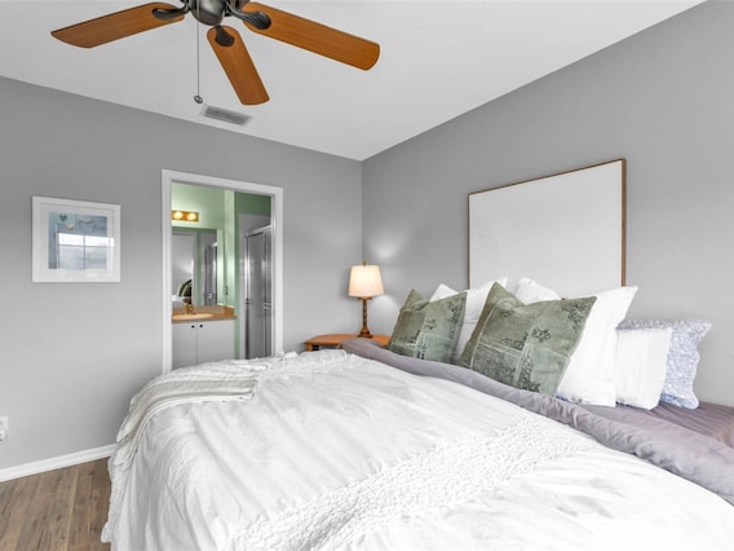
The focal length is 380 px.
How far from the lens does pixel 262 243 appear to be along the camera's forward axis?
4.90m

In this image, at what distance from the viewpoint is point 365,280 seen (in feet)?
12.1

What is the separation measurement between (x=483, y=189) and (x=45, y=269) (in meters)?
3.16

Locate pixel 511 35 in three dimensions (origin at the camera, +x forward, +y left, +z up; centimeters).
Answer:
(202, -78, 129)

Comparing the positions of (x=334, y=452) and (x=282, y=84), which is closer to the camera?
(x=334, y=452)

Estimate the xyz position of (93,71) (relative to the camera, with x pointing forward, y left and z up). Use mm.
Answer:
(2475, 1760, 1313)

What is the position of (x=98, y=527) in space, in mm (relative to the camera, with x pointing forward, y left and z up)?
(2033, 1419, -1333)

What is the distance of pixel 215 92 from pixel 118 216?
119cm

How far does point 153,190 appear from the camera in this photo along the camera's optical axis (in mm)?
3040

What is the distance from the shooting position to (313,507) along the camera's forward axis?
2.81 feet

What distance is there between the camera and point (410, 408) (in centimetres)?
141

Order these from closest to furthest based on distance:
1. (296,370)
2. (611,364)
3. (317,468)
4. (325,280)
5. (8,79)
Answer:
(317,468)
(611,364)
(296,370)
(8,79)
(325,280)

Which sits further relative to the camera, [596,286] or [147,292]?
[147,292]

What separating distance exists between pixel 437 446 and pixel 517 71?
229 centimetres

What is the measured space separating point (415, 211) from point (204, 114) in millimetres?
1929

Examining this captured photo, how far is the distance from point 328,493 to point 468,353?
116 centimetres

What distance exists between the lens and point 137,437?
148cm

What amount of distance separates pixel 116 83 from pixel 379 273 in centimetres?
252

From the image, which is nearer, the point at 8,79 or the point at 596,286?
the point at 596,286

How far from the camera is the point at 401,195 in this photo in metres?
3.62

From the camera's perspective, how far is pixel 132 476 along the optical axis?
1382 mm

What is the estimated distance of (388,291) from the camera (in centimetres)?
379

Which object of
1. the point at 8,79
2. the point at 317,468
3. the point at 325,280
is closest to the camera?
the point at 317,468
